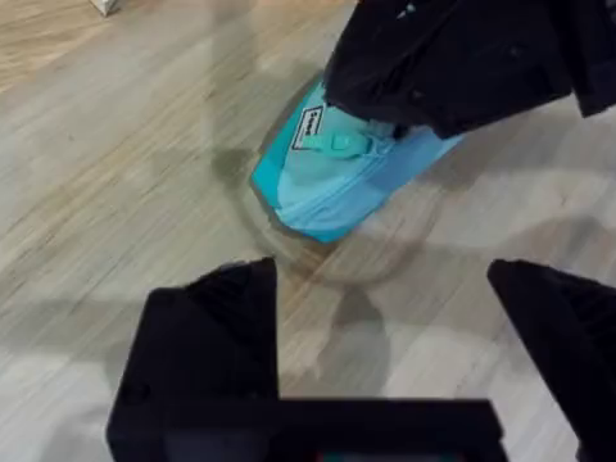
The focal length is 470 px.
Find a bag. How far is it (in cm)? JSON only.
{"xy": [334, 181], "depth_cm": 27.5}
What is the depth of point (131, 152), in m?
0.317
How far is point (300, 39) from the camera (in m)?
0.378
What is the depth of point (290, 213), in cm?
30.0
